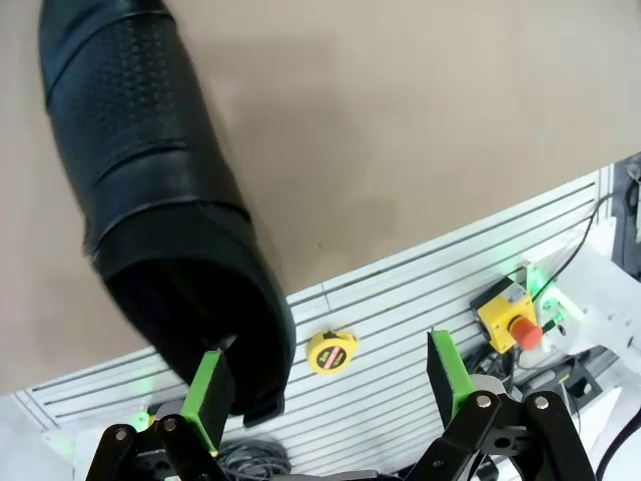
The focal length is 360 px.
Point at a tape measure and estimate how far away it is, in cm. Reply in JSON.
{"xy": [331, 350], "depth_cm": 44.6}
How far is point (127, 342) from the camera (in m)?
0.24
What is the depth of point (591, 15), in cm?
21.5
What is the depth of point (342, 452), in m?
0.58
